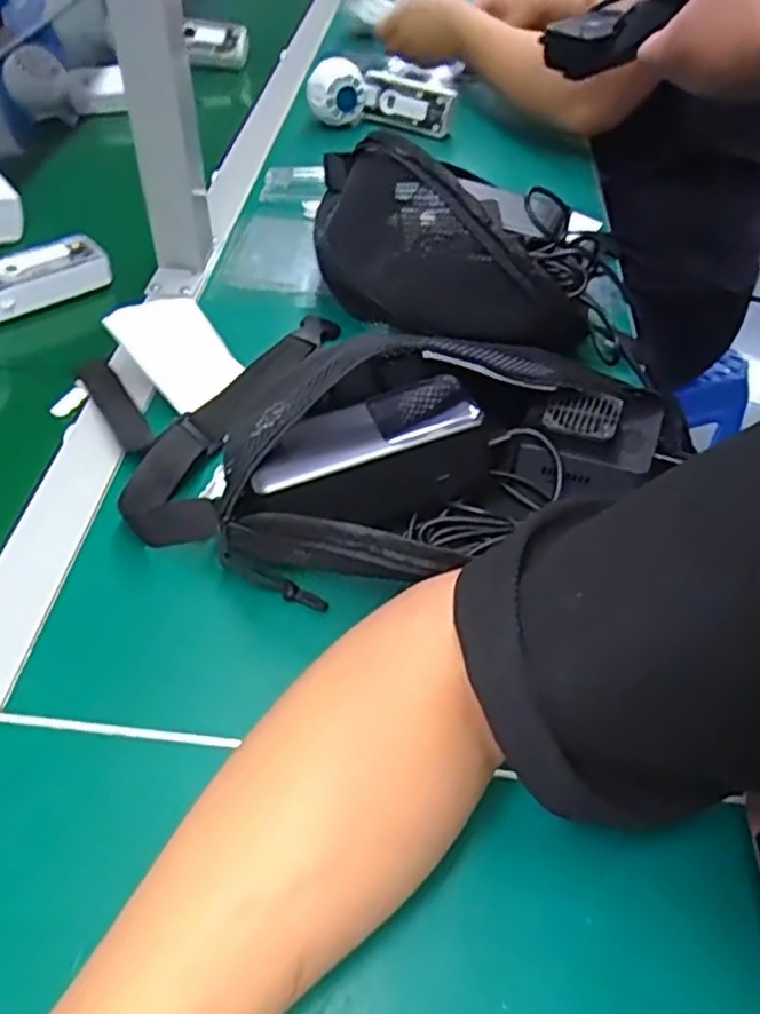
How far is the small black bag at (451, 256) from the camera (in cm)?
52.2
